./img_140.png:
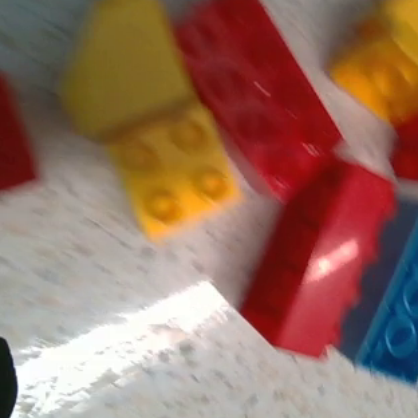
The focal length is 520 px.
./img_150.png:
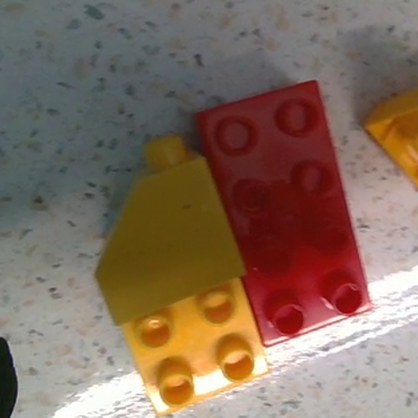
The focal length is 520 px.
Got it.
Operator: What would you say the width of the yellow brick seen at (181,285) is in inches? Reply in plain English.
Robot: 1.1 inches wide.
